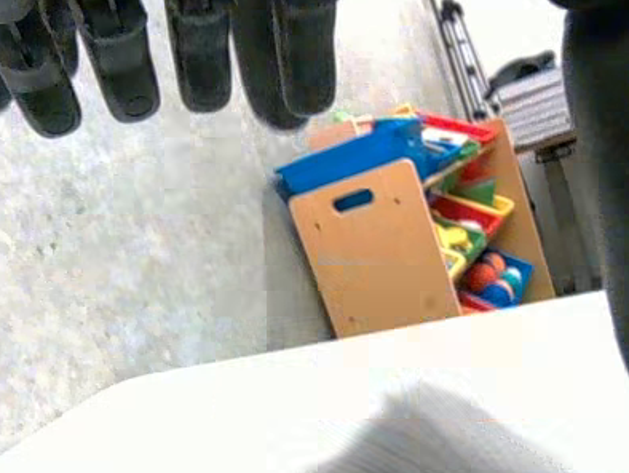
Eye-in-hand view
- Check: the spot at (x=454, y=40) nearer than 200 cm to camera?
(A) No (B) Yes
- A
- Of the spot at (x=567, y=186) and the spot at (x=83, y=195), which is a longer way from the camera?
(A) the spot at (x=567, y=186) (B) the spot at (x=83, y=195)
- A
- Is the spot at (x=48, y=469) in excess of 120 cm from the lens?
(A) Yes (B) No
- B
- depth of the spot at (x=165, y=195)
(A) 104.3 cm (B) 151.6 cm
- A
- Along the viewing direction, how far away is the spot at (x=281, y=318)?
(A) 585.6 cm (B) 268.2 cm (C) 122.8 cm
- C
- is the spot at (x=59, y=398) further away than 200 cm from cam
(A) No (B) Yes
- A
